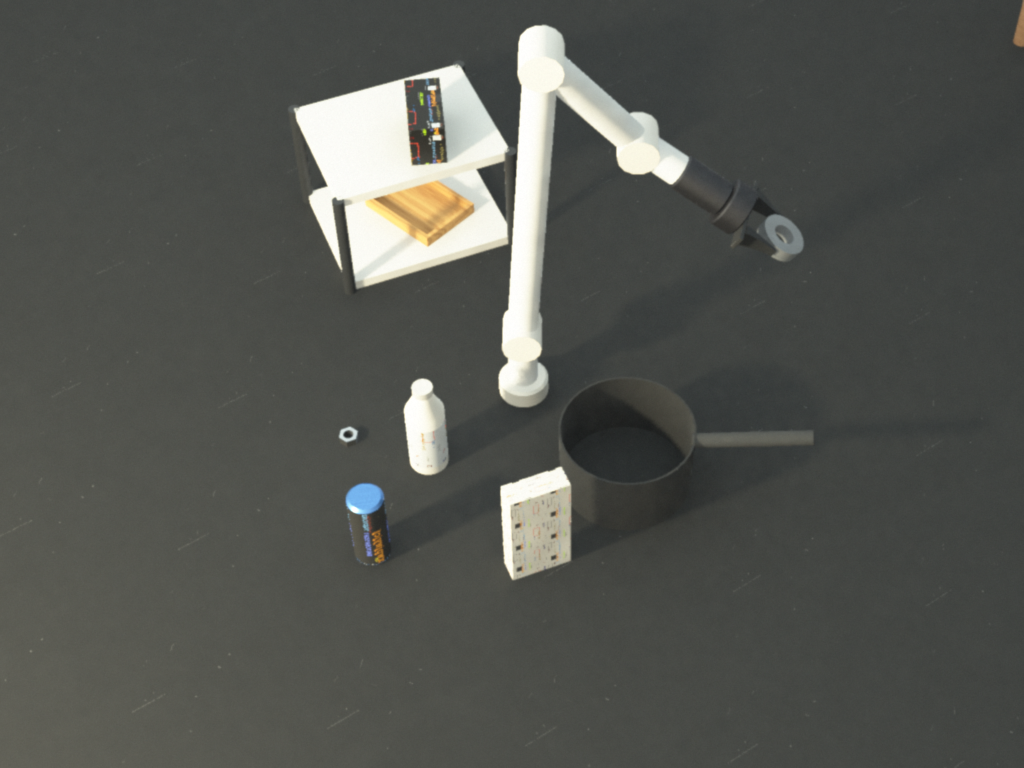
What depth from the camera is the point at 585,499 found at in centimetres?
244.6

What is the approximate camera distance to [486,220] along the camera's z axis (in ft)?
9.415

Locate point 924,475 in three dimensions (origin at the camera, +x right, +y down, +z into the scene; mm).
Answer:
(615, 136, 2520)

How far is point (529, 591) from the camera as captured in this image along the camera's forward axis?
2.405m

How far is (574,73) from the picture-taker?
216.7 centimetres

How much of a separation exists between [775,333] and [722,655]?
0.608 m

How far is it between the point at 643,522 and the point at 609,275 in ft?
1.691

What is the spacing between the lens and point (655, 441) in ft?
8.428

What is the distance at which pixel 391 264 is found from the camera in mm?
2808

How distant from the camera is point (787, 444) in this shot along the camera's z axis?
2.402 m

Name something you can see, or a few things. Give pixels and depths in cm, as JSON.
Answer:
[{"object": "can", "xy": [368, 523], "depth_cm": 235.8}, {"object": "bottle", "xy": [426, 429], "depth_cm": 246.2}]

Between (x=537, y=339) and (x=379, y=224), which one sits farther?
(x=379, y=224)

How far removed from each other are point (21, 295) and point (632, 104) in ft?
3.706

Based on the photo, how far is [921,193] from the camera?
2.910m

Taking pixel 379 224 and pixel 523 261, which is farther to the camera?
pixel 379 224

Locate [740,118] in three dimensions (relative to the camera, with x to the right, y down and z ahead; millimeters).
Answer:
(412, -479, 3047)

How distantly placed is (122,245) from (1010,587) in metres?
1.544
